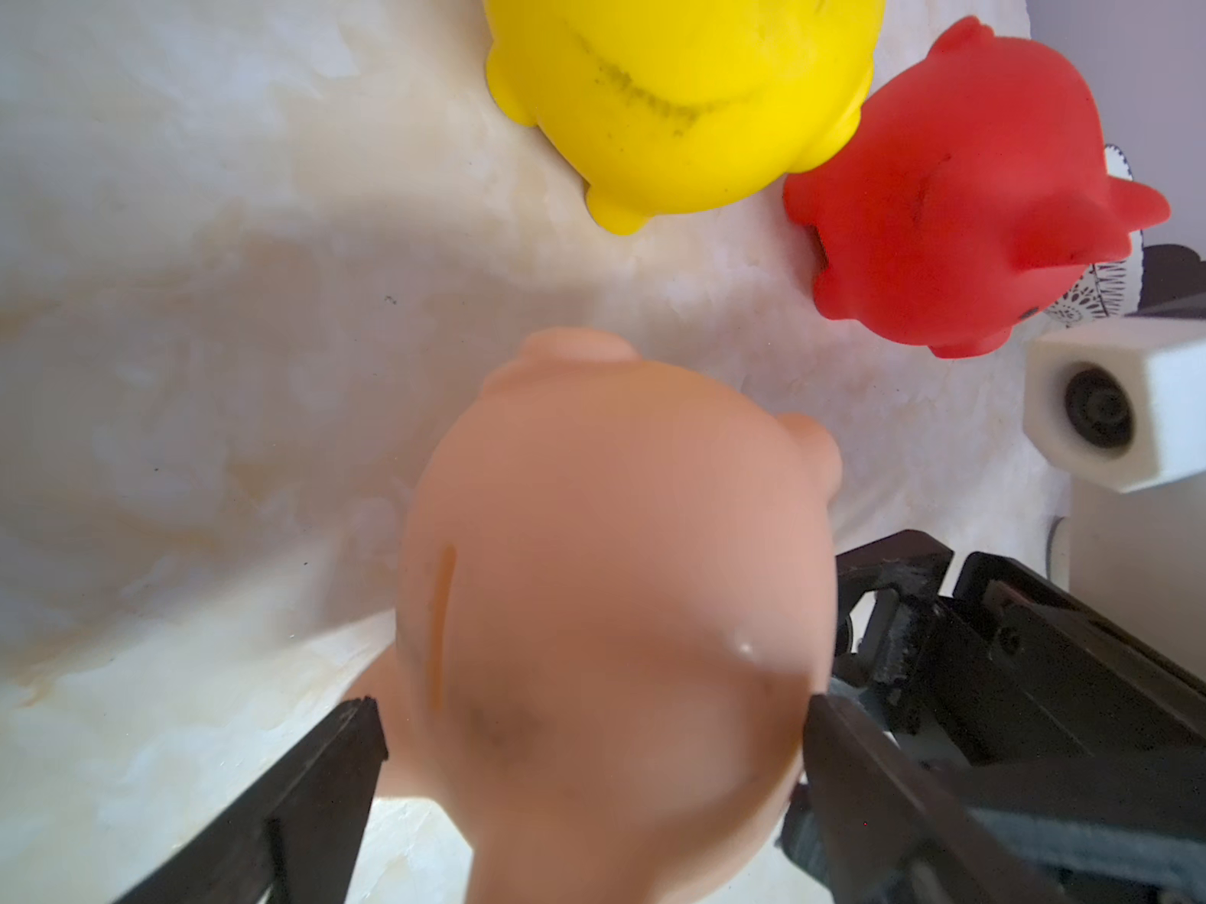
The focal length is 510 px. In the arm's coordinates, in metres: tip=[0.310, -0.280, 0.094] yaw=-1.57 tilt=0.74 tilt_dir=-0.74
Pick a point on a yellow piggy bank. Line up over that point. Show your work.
Yellow piggy bank: at (690, 100)
Going straight down, the gripper lands at: (586, 730)
Gap right in the picture ≈ 0.035 m
Gap up in the picture ≈ 0.131 m
Picture right, in the arm's axes = (cos(yaw), sin(yaw)) = (cos(-1.57), sin(-1.57)) = (0.001, -1.000)
Picture up, in the arm's axes = (-sin(yaw), cos(yaw)) = (1.000, 0.001)
Move = gap right × picture right + gap up × picture up = 0.035 × (0.001, -1.000) + 0.131 × (1.000, 0.001) = (0.131, -0.035) m
Goal = tip + move = (0.310, -0.280) + (0.131, -0.035) = (0.441, -0.315) m
Distance to move = √(0.131² + (-0.035)²) = 0.136 m
Lined up before the move (within 0.02 m)? 0.136 ≥ 0.02, so no
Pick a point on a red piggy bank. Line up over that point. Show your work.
Red piggy bank: at (966, 208)
Going straight down, the gripper lands at: (586, 730)
Gap right in the picture ≈ 0.168 m
Gap up in the picture ≈ 0.138 m
Picture right, in the arm's axes = (cos(yaw), sin(yaw)) = (cos(-1.57), sin(-1.57)) = (0.001, -1.000)
Picture up, in the arm's axes = (-sin(yaw), cos(yaw)) = (1.000, 0.001)
Move = gap right × picture right + gap up × picture up = 0.168 × (0.001, -1.000) + 0.138 × (1.000, 0.001) = (0.138, -0.168) m
Goal = tip + move = (0.310, -0.280) + (0.138, -0.168) = (0.448, -0.448) m
Distance to move = √(0.138² + (-0.168)²) = 0.217 m
Lined up before the move (within 0.02 m)? 0.217 ≥ 0.02, so no
